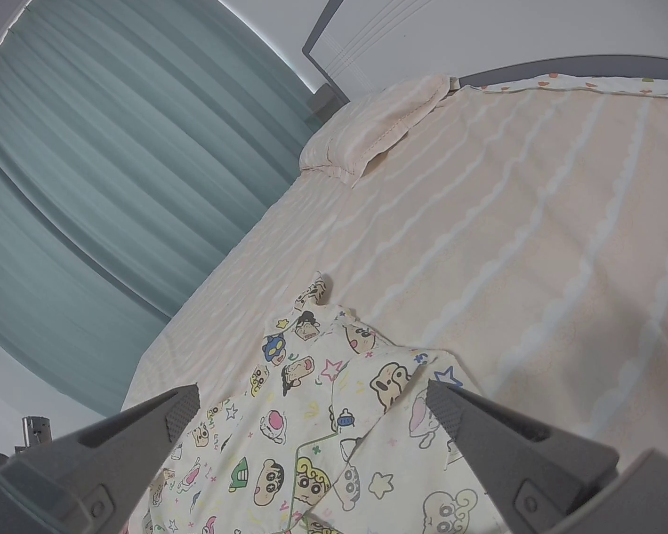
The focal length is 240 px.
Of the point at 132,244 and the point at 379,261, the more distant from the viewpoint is the point at 132,244.
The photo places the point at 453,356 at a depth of 19.0 cm.
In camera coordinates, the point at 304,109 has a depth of 133.2 cm.
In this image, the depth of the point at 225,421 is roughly 32.7 cm.
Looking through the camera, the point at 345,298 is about 34.9 cm away.
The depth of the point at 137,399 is 76.0 cm.
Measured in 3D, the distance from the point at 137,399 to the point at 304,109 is 177.0 cm.
